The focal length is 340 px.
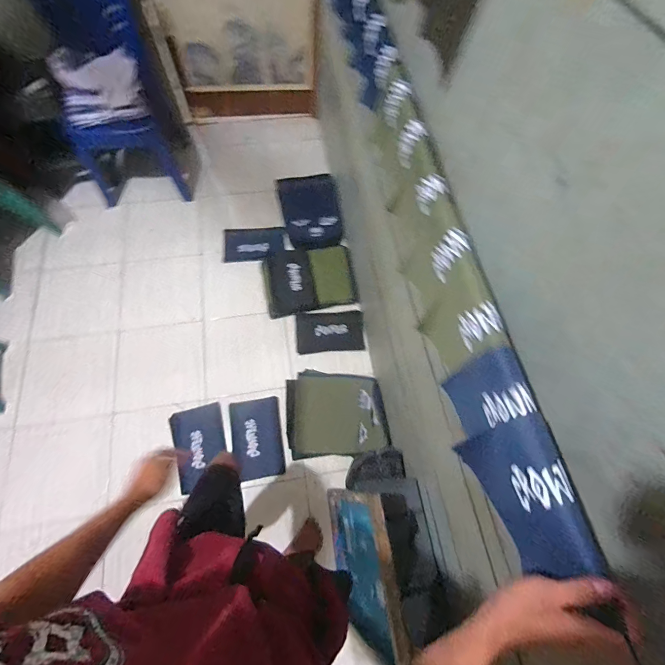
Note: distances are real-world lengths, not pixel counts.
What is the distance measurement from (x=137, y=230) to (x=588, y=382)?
2257 mm

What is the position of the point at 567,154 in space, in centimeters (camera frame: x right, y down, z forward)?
(29.1, -22.0, 42.4)

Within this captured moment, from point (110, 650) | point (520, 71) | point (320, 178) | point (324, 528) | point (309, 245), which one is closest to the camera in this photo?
point (110, 650)

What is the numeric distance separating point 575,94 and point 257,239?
5.447 feet

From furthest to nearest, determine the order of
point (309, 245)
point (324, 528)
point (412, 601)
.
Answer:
1. point (309, 245)
2. point (324, 528)
3. point (412, 601)

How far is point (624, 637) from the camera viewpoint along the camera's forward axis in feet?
1.136

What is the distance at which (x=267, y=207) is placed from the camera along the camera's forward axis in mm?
2306

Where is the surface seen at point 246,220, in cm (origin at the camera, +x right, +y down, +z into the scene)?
(-56.3, -72.8, 223.0)

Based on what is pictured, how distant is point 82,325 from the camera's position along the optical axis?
5.597 ft

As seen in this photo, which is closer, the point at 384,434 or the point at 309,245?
the point at 384,434

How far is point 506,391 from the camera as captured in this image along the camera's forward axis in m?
0.457

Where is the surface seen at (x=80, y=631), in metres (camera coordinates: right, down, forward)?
(-0.186, 0.221, 0.253)

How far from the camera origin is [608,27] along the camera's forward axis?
0.358 meters

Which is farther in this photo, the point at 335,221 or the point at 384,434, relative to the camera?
the point at 335,221

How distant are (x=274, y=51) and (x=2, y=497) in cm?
262.1

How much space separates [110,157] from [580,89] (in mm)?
2196

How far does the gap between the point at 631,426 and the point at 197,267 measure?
186.0 cm

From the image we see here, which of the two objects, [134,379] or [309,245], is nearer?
[134,379]

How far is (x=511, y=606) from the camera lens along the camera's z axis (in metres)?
0.375

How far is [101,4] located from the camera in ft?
4.810

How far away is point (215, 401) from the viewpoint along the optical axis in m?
1.587

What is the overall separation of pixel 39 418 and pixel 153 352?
1.745 ft

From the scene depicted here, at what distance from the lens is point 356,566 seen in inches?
48.81
